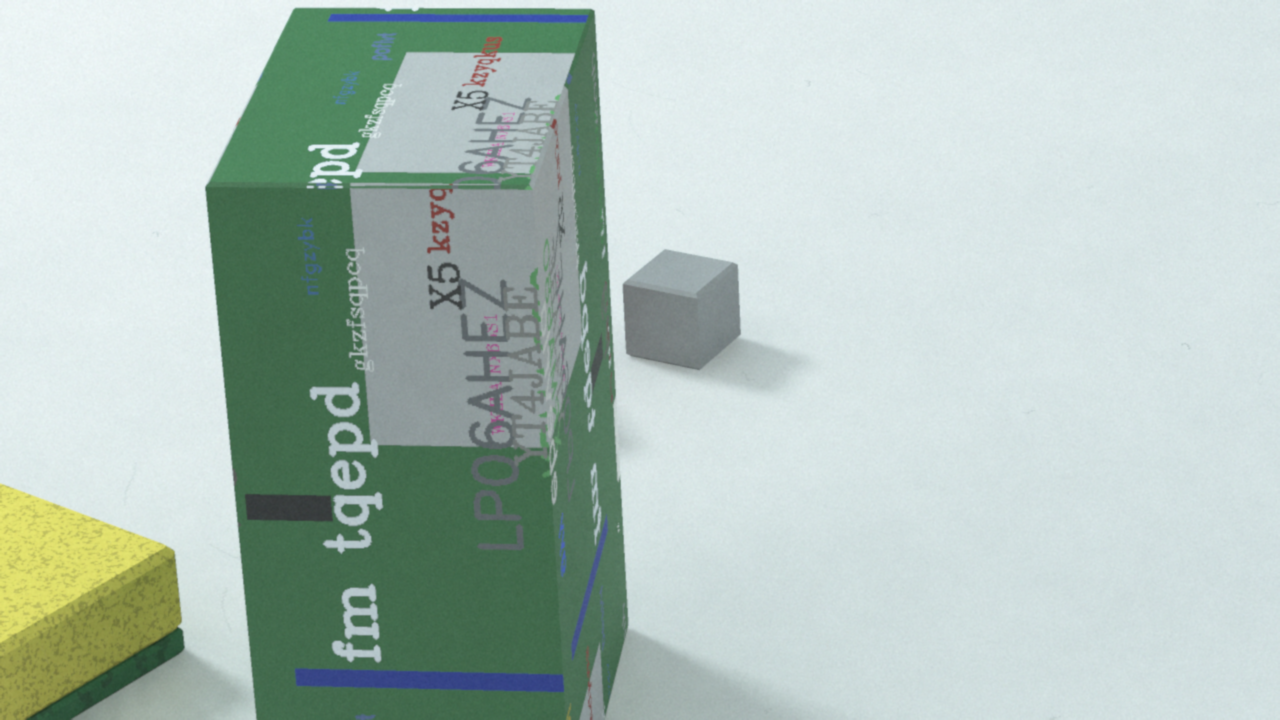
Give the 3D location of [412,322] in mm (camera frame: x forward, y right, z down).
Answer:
(942, -46, -8)

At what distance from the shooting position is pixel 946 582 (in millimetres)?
1089

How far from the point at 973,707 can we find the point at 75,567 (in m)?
0.205

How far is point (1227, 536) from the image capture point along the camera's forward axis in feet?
3.617

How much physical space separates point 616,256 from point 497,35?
266 millimetres

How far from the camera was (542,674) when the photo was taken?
38.41 inches

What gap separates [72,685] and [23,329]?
207mm

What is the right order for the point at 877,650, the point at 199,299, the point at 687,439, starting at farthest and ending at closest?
the point at 199,299
the point at 687,439
the point at 877,650

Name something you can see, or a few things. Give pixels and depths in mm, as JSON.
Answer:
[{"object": "block", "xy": [681, 309], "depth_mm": 1187}]

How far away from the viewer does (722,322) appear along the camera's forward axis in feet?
3.931

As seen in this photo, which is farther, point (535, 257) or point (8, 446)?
point (8, 446)

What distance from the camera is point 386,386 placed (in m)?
0.950

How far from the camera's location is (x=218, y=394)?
1194 millimetres

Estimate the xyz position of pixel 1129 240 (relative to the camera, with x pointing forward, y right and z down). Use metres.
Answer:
(1.251, 0.131, -0.032)

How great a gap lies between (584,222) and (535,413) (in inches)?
2.52

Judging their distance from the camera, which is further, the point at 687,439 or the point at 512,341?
the point at 687,439

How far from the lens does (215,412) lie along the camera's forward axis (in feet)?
3.888

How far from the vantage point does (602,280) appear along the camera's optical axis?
1.026 meters
